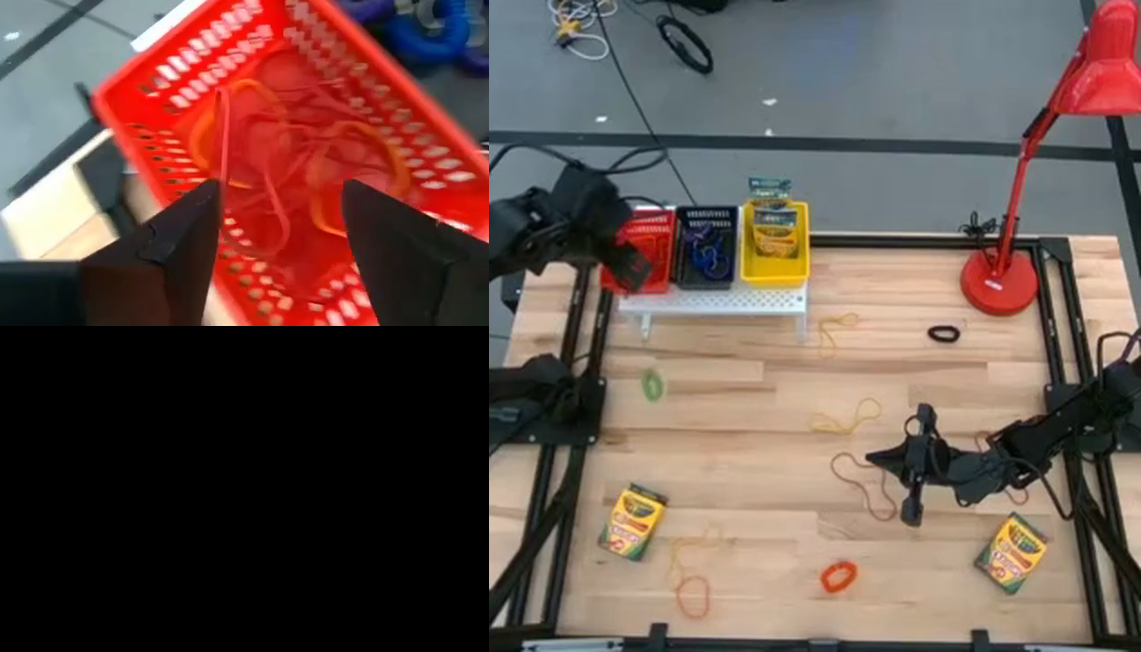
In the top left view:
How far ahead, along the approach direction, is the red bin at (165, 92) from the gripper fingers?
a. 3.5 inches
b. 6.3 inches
a
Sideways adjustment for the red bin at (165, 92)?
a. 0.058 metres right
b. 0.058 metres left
b
